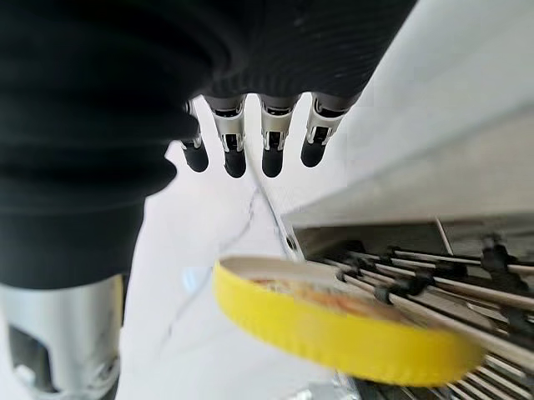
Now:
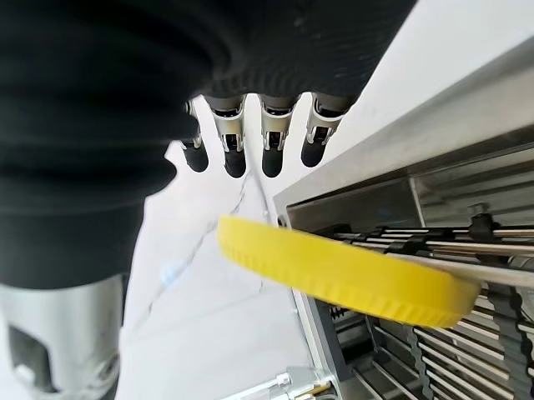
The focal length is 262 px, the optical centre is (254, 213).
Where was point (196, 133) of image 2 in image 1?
on the gripper
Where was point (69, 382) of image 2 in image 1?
on the gripper
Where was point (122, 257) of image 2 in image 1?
on the gripper
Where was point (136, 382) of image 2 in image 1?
out of view
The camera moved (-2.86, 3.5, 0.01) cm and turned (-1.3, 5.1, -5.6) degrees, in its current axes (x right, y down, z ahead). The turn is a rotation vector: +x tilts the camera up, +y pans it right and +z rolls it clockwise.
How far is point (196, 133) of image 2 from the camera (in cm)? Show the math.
Match in image 1: it moves with the camera, so can't triangulate
Depth: about 7.0 cm
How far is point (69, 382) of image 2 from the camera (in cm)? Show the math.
Match in image 1: it moves with the camera, so can't triangulate
Depth: about 6.2 cm
